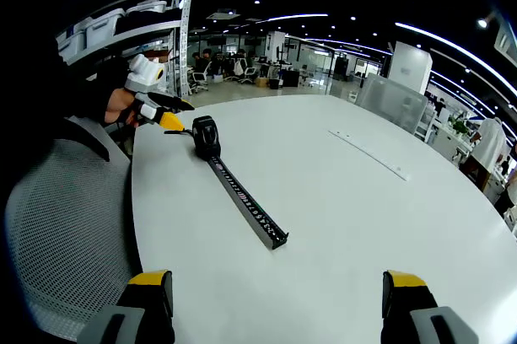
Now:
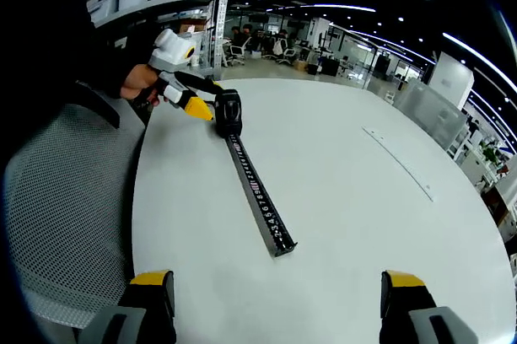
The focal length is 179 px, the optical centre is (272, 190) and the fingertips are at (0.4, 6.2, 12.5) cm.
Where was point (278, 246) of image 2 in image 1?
[273, 239]
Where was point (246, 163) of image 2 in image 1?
[231, 179]
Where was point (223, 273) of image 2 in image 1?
[220, 277]
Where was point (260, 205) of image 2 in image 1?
[250, 210]
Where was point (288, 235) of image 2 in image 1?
[280, 229]
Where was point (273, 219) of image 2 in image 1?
[264, 219]
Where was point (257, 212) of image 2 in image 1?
[249, 216]
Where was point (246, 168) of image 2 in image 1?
[232, 182]
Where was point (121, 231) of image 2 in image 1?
[126, 253]
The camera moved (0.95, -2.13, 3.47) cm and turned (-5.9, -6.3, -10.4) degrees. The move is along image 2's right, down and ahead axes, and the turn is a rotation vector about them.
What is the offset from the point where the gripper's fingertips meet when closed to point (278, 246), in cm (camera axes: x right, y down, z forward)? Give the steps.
Match in image 1: (273, 239)
Lens distortion: small
Without the rotation = (273, 239) rotated by (5.9, 6.3, 10.4) degrees = (285, 221)
Parallax in y = 221 - 246 = -25 px
Pixels from centre = 221 - 190 = 31 px
Depth = (focal length * move down - pixels from centre * move ahead) / parallax = (179 * (-2.13) - 31 * 3.47) / (-25) = (-381.27 - 107.57) / (-25) = -488.84 / (-25) = 19.6 cm
Right of the camera ~ 0.7 cm
Down from the camera ~ 6.3 cm
Offset = (right, down, depth) - fingertips = (0.7, 6.3, 19.6) - (0.4, 6.2, 12.5) = (0.3, 0.1, 7.1) cm
Between the fingers? no
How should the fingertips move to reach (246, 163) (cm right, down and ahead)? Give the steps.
Match in image 1: (231, 179)
Lens distortion: small
Without the rotation = (231, 179) rotated by (5.9, 6.3, 10.4) degrees = (255, 155)
Parallax in x = 255 - 246 = 9 px, too small to triangulate
Depth by eye ~ 28.2 cm
Right of the camera = (x - centre x) * depth / focal length = (246 - 272) * 28.2 / 179 = -4.1 cm
Down from the camera = (y - centre y) * depth / focal length = (163 - 190) * 28.2 / 179 = -4.3 cm
Offset = (right, down, depth) - fingertips = (-4.1, -4.3, 28.2) - (0.4, 6.2, 12.5) = (-4.5, -10.5, 15.7) cm
Between the fingers? no
